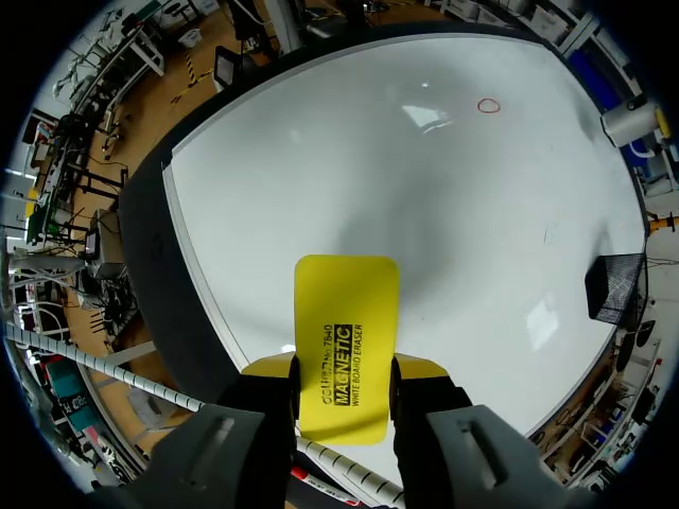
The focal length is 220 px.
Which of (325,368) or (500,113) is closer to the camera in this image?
(325,368)

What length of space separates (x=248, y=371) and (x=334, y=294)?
0.162 ft

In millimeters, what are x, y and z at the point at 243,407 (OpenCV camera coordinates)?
(-33, 49, 56)

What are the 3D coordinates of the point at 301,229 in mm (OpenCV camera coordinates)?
(-36, -25, 185)

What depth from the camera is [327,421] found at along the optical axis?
0.088 meters

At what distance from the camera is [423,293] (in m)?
0.177

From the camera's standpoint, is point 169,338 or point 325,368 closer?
point 325,368

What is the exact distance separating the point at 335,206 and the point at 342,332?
11.9 centimetres

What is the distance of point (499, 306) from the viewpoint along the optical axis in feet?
0.564

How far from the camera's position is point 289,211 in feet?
0.609

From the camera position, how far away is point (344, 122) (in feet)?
0.608

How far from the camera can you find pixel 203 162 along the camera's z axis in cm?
19.3

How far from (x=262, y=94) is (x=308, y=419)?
0.974ft

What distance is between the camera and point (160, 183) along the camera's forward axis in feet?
0.651

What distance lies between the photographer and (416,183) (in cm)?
18.0

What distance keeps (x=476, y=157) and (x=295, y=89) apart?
8.06 inches
